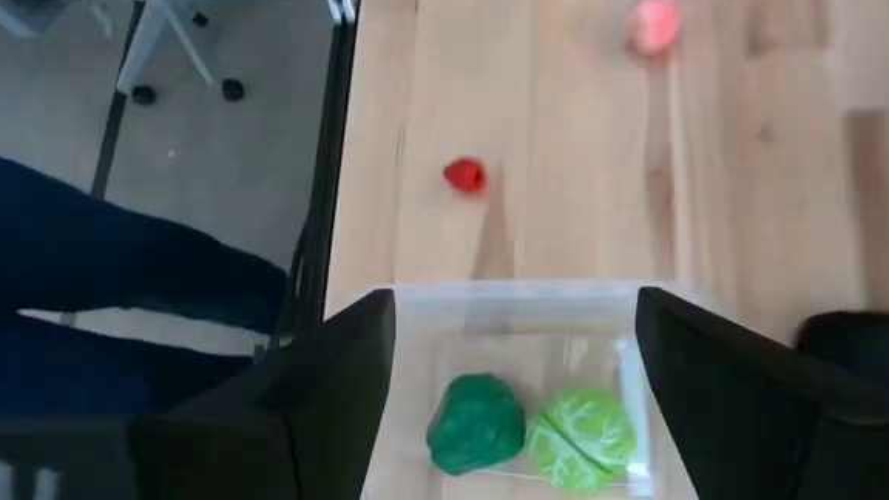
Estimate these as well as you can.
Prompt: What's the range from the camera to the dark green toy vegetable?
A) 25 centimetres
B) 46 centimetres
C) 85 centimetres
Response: A

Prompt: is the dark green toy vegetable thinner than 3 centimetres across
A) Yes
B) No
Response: B

